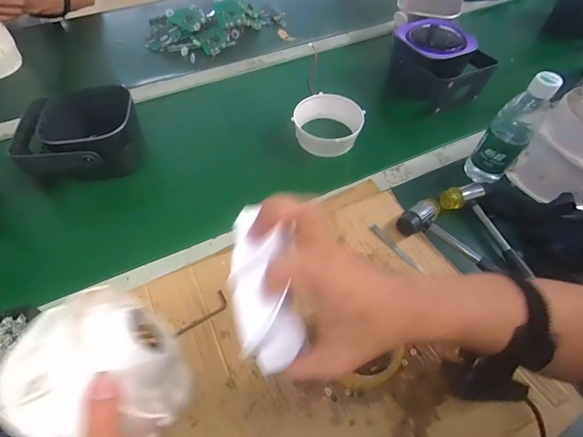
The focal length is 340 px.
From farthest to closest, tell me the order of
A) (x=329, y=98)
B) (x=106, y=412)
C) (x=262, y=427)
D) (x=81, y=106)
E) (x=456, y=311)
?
1. (x=329, y=98)
2. (x=81, y=106)
3. (x=262, y=427)
4. (x=456, y=311)
5. (x=106, y=412)

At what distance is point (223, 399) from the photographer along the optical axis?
38.0 centimetres

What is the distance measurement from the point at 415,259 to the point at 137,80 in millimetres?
728

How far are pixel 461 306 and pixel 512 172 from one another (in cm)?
43.6

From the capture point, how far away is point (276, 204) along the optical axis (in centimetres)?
24.0

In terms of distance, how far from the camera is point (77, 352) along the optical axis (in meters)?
0.231

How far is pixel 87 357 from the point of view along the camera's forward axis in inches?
9.12

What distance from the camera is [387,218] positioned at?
0.534 metres

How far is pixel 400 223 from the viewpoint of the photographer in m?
0.499

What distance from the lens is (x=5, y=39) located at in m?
0.719

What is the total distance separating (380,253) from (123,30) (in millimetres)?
892

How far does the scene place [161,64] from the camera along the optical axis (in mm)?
796

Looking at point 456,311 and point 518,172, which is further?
point 518,172

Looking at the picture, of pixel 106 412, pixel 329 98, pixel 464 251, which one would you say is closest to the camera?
pixel 106 412

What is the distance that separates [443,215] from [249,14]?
698 millimetres

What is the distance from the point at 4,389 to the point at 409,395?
0.387 m

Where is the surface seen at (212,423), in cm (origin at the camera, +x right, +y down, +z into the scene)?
(-8.8, 22.6, 36.7)

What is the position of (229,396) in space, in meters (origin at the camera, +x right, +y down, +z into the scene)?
(-0.071, 0.204, 0.382)

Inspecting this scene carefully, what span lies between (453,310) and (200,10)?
91.6cm

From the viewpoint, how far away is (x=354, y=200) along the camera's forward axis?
0.559 meters

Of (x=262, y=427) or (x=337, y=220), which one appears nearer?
(x=262, y=427)

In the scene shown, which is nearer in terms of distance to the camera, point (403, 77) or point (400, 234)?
point (400, 234)

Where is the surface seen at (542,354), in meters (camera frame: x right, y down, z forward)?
(0.203, 0.111, 0.281)
